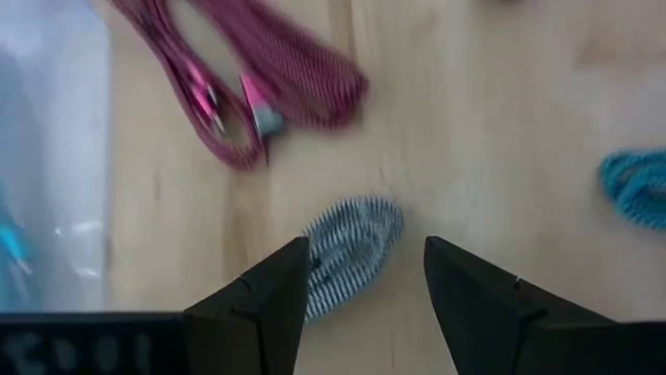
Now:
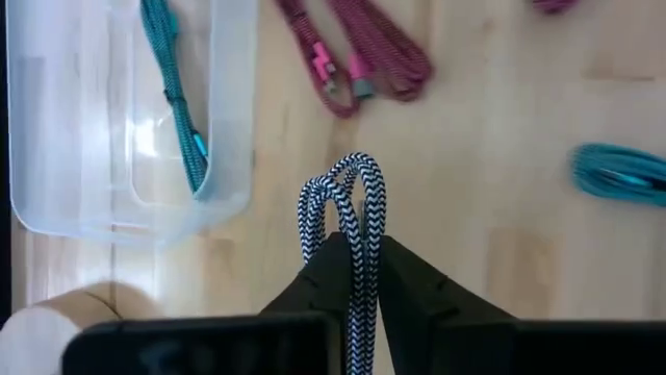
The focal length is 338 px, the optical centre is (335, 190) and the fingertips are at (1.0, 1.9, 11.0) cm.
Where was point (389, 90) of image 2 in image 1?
[308, 117]
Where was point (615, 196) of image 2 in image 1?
out of view
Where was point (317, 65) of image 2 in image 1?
[196, 93]
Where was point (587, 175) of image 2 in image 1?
[635, 197]
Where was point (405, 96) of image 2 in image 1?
[332, 123]
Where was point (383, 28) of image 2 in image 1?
[286, 36]
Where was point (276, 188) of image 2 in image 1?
[145, 295]
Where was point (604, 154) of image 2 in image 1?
[644, 167]
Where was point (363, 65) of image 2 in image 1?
[264, 86]
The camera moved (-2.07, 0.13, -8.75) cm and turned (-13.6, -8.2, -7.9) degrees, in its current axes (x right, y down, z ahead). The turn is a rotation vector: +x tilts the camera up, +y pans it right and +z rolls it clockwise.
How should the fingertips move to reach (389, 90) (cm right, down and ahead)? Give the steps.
Same point in image 1: (308, 117)
Lens distortion: small
With the camera's turn undone = (308, 117) rotated by (13.6, 8.2, 7.9) degrees = (373, 27)
Parallax in y = 27 − 90 = -63 px
Pixels from centre = 27 − 190 = -163 px
Depth = (focal length × move down − pixels from centre × move ahead) ÷ parallax = (338 × 0.13 − (-163) × (-8.75)) ÷ (-63) = (43.94 − 1426.25) ÷ (-63) = -1382.31 ÷ (-63) = 21.9 cm
Right of the camera = (x − centre x) × depth ÷ focal length = (389 − 335) × 21.9 ÷ 338 = 3.5 cm
Down from the camera = (y − centre y) × depth ÷ focal length = (90 − 190) × 21.9 ÷ 338 = -6.5 cm
Offset = (right, down, depth) − fingertips = (3.5, -6.5, 21.9) − (1.0, 1.9, 11.0) = (2.5, -8.4, 10.9) cm
Between the fingers? no
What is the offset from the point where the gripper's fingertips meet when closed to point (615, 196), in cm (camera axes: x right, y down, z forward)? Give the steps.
Same point in image 1: out of view, so can't triangulate
Depth by eye ≈ 18.5 cm
Right of the camera ≈ 15.5 cm
Down from the camera ≈ 0.3 cm
Offset = (right, down, depth) − fingertips = (15.5, 0.3, 18.5) − (1.0, 1.9, 11.0) = (14.5, -1.6, 7.5) cm
Between the fingers? no
